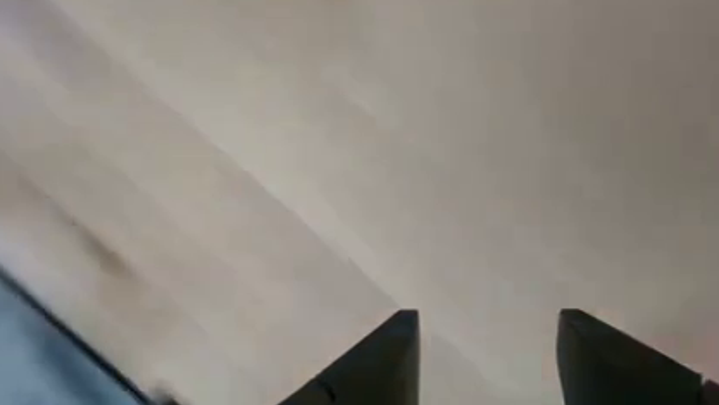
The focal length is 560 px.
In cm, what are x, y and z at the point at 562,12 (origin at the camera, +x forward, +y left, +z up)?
(11.9, -4.5, 4.2)

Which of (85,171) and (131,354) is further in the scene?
(131,354)

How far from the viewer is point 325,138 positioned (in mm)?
176

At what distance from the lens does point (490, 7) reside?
0.13 meters

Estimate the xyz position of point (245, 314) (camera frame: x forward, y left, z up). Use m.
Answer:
(0.246, 0.048, -0.049)

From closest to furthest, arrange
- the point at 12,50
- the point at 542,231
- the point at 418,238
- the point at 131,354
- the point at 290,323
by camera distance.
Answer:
the point at 542,231, the point at 418,238, the point at 290,323, the point at 12,50, the point at 131,354

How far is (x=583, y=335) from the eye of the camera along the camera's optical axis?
8.7 centimetres

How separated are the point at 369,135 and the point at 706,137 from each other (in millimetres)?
89

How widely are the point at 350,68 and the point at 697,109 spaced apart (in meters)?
0.09

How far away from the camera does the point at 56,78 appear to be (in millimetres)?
251

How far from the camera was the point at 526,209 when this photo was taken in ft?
0.47

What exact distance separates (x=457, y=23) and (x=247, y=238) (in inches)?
4.85

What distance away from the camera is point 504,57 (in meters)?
0.13

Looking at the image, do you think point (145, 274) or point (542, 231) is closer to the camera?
point (542, 231)

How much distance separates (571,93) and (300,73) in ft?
0.27

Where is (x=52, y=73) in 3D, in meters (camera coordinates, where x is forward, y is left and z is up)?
(0.251, 0.125, 0.053)

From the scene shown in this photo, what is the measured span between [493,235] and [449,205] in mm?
15

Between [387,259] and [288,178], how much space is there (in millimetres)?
44

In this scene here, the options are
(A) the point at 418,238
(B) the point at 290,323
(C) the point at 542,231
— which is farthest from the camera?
(B) the point at 290,323

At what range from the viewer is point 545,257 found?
0.480 feet

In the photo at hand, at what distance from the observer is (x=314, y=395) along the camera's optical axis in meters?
0.07

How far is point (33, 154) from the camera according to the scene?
0.29m

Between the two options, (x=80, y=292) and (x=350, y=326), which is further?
(x=80, y=292)
